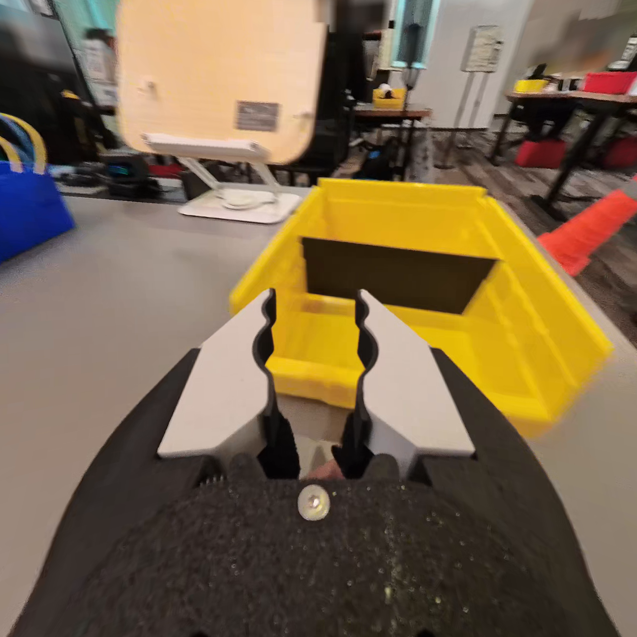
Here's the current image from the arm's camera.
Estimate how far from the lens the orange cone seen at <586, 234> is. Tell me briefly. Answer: Roughly 56.5 in from the viewpoint.
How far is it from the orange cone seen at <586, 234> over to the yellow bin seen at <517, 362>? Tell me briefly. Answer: 72.9 in or so.
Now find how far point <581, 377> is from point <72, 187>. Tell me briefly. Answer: Straight line: 39.3 in.
